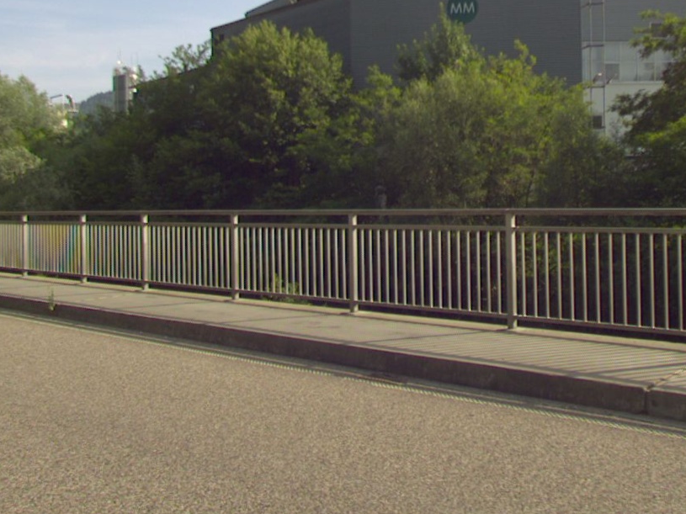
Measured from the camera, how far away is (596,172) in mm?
31081

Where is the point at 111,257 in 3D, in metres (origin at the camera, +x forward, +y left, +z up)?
(13.93, 3.74, 0.02)

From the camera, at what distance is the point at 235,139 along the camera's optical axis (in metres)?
49.8

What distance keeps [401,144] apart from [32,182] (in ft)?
95.2

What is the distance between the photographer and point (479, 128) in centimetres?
3834

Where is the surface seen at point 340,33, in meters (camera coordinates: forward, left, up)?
(54.78, 0.14, 14.44)

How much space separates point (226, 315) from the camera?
1043cm

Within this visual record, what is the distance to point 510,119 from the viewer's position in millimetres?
33806

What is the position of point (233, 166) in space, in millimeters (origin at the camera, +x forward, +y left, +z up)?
(53543, 6926, 5684)

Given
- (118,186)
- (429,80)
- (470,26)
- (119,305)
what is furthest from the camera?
(118,186)

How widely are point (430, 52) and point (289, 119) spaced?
8670 millimetres

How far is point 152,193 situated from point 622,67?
31.9 metres

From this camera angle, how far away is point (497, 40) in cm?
5210

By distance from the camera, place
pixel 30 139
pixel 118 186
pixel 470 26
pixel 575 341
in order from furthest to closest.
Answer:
pixel 30 139 → pixel 118 186 → pixel 470 26 → pixel 575 341

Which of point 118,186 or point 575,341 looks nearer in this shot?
point 575,341

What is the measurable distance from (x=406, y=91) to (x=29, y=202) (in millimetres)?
23310

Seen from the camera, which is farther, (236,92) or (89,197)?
(89,197)

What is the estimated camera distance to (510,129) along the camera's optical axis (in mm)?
34326

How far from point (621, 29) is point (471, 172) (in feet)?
84.1

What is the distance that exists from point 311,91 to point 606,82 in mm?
21048

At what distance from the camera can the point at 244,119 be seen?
47868 mm

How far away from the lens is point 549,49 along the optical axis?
51.5 metres

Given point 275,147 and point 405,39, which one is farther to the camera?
point 405,39
